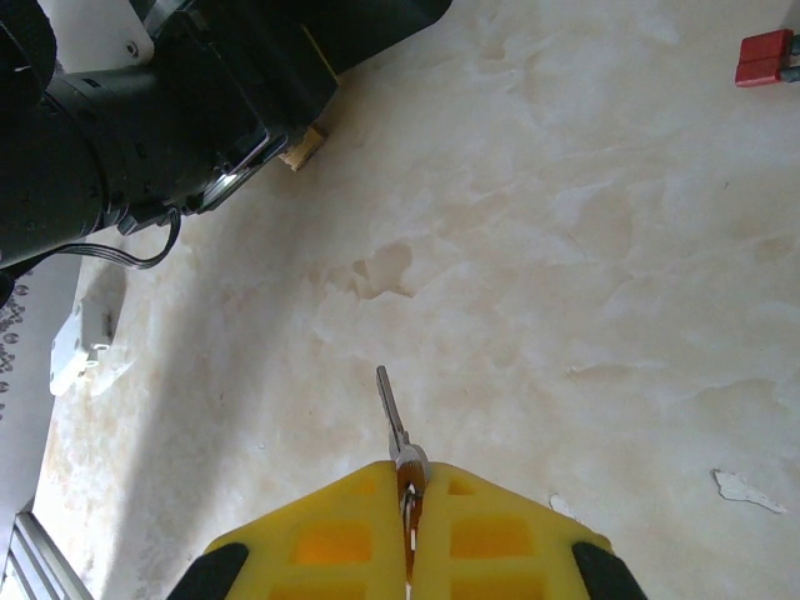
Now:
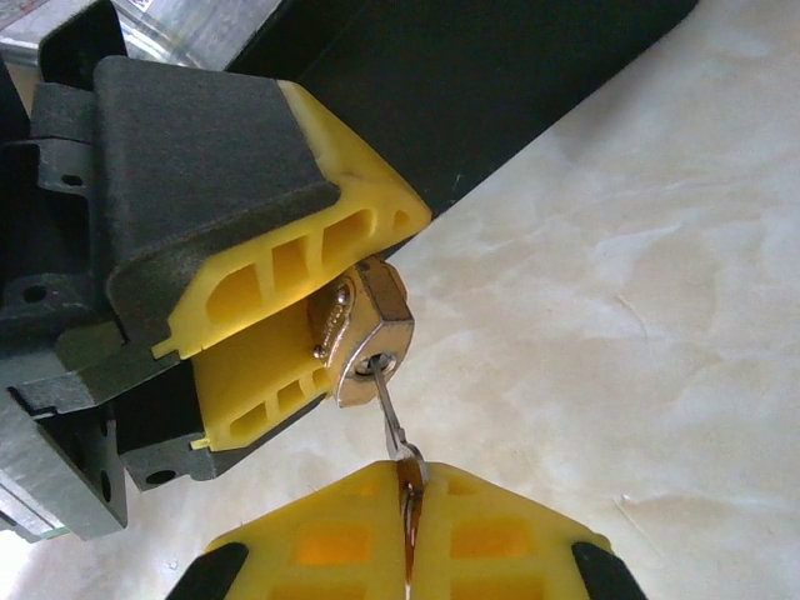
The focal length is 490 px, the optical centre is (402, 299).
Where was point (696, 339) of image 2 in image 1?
[619, 264]
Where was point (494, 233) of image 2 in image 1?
[481, 184]
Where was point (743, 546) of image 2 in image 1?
[637, 390]
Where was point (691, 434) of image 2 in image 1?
[613, 326]
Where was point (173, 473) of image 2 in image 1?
moved
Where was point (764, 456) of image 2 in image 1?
[652, 337]
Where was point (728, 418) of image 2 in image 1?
[634, 315]
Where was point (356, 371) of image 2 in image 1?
moved
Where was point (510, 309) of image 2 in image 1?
[496, 245]
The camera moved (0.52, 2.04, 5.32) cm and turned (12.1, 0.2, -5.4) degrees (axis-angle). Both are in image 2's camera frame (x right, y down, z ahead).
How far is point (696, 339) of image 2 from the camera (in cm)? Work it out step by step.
Same point in image 1: (619, 264)
Lens distortion: small
Corrected for the turn = (619, 264) rotated by (-12.1, -0.2, 5.4) degrees = (617, 389)
Shift in x = 617 - 696 = -79 px
Pixels from centre = 617 - 402 = 215 px
Depth = (focal length · move right - pixels from centre · move ahead) / shift = (490 · 0.52 - 215 · 5.32) / (-79) = (254.8 - 1143.8) / (-79) = -889 / (-79) = 11.3 cm
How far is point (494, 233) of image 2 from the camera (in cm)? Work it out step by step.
Same point in image 1: (481, 184)
Lens distortion: small
Corrected for the turn = (481, 184) rotated by (-12.1, -0.2, 5.4) degrees = (483, 297)
Shift in y = 297 - 233 = 64 px
Pixels from centre = 297 - 299 = -2 px
Depth = (focal length · move down - pixels from centre · move ahead) / shift = (490 · 2.04 - (-2) · 5.32) / 64 = (999.6 - (-10.64)) / 64 = 1010.24 / 64 = 15.8 cm
